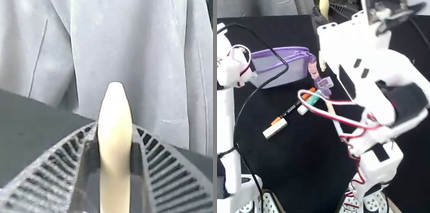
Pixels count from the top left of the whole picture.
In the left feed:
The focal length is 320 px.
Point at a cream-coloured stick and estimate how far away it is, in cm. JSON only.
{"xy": [115, 117], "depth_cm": 12.3}
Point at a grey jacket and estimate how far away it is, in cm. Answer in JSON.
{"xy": [110, 39], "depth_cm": 70.1}
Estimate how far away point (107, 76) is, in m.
0.752
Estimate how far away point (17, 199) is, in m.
0.088
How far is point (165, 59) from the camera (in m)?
0.685
